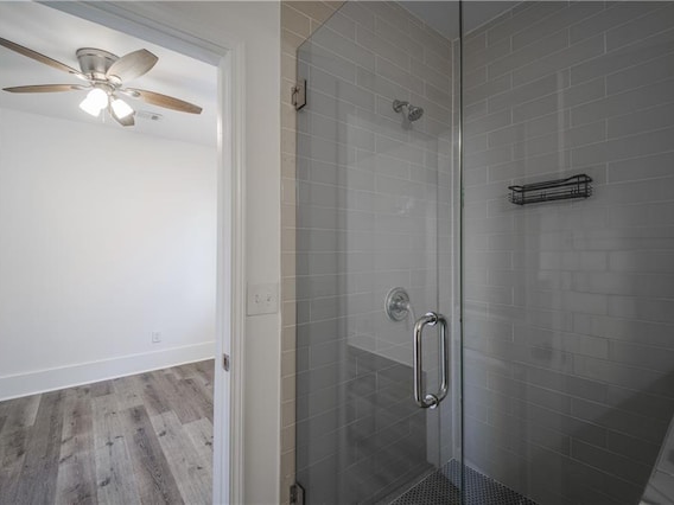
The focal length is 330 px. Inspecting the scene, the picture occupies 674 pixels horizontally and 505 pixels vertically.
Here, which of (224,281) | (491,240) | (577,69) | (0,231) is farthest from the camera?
(0,231)

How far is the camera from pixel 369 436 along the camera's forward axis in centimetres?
148

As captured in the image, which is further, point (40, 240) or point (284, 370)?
point (40, 240)

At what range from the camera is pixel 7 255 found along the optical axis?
297 centimetres

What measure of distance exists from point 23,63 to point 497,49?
3.03 m

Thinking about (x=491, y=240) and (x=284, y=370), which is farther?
(x=491, y=240)

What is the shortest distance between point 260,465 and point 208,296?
3129 mm

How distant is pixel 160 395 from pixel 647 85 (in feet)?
12.8

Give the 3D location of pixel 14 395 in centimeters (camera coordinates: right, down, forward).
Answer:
(-293, 130, 294)

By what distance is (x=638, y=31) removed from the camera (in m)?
1.31

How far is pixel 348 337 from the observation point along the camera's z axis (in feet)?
4.77

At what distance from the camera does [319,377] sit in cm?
143

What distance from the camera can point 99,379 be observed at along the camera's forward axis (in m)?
3.35

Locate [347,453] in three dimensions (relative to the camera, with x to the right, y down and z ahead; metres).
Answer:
(0.04, 0.89, 1.44)

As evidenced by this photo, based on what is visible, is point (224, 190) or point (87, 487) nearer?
point (224, 190)

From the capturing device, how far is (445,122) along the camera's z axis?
1.53 metres

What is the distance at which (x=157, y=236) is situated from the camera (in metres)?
3.75

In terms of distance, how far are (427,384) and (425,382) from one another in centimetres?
2

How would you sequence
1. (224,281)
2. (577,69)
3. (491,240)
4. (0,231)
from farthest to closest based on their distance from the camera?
1. (0,231)
2. (491,240)
3. (577,69)
4. (224,281)

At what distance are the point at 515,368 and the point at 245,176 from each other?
169 centimetres

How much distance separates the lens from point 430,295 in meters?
1.56

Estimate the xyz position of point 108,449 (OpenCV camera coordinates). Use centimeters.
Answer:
(-156, 135, 222)

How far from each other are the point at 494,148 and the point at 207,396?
310 cm
